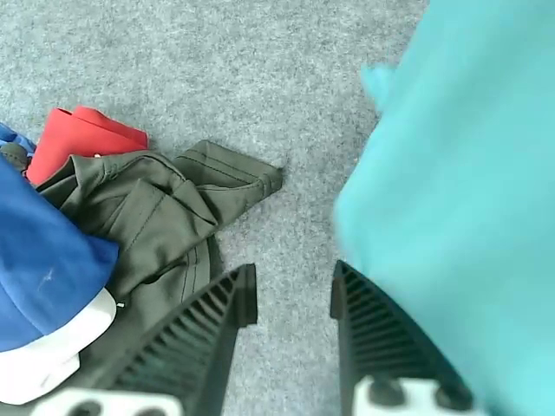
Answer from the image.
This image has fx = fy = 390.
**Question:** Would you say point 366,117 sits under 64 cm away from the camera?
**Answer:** Yep

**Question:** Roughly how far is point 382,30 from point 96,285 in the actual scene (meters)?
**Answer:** 0.267 m

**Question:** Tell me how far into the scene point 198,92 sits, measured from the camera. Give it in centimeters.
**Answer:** 30.7 cm

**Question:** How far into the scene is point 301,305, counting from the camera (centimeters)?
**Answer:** 27.0 cm

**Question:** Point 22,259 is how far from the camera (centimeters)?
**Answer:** 20.7 cm

